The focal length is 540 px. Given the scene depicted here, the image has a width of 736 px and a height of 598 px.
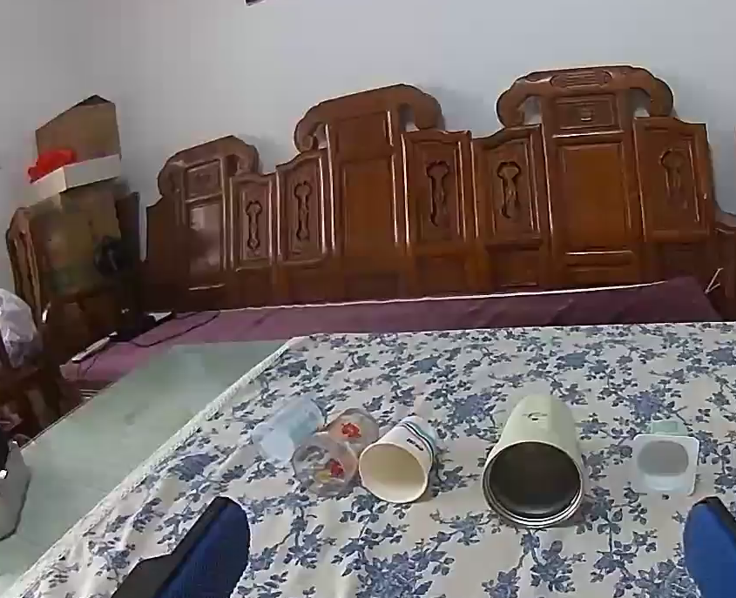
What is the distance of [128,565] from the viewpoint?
1.599 feet

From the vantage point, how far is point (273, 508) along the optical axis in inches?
21.71

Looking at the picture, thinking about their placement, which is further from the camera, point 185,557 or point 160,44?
point 160,44

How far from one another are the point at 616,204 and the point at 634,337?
0.752 meters

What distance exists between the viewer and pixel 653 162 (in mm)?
1346

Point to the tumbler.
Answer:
(536, 466)

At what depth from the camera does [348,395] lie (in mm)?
796

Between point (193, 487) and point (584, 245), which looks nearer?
point (193, 487)

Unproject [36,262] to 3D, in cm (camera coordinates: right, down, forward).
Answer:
(-135.1, -18.0, 186.6)

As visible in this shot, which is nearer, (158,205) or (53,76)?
(158,205)

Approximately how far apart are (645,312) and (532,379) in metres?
0.638

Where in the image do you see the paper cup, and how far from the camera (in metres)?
(398, 460), 0.520 metres

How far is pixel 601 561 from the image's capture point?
374mm

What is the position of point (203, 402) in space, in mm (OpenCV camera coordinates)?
(-289, 171, 888)

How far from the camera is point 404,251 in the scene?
1.688 metres

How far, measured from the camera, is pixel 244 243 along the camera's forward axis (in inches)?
77.96

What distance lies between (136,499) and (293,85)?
1583mm

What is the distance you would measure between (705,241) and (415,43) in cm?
108.9

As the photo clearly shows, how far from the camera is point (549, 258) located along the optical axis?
58.84 inches
